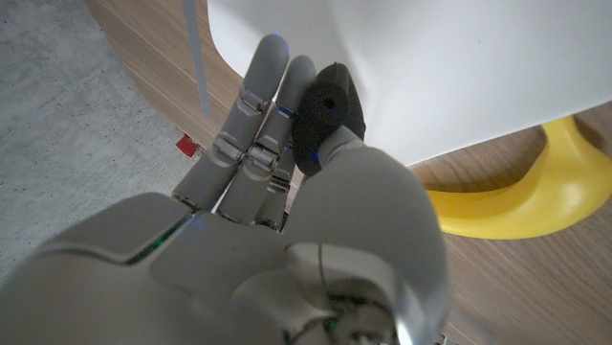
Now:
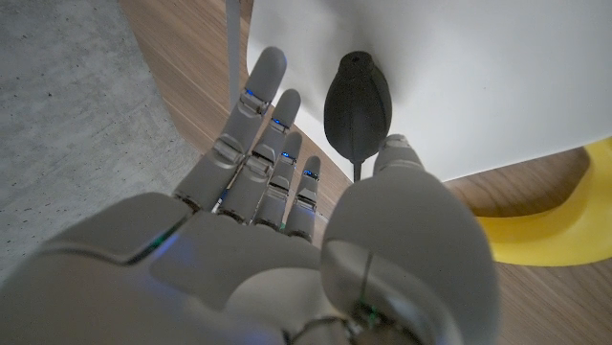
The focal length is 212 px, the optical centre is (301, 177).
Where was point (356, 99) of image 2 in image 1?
moved
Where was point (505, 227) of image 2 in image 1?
[466, 203]
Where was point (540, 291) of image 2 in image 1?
[495, 258]
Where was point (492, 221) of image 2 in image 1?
[455, 197]
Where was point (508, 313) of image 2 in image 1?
[467, 276]
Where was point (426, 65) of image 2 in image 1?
[394, 33]
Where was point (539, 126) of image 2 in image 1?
[503, 104]
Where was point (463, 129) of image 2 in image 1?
[430, 106]
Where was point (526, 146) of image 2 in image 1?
[489, 125]
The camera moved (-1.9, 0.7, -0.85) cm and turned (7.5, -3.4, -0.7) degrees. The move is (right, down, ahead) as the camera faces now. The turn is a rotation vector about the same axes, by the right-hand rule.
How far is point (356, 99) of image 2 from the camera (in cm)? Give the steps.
Match in image 1: it moved, so can't triangulate
Depth by eye ≈ 14.5 cm
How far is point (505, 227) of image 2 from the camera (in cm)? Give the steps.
Match in image 1: (466, 203)
Lens distortion: small
With the camera's turn undone = (466, 203) rotated by (-7.5, 3.4, 0.7) degrees = (492, 236)
Disparity in x = 492 - 505 = -13 px
Pixels from centre = 492 - 301 = 191 px
Depth = (focal length * move right - pixels from centre * move ahead) / disparity = (212 * (-1.9) - 191 * (-0.85)) / (-13) = (-402.8 - (-162.35)) / (-13) = -240.45 / (-13) = 18.5 cm
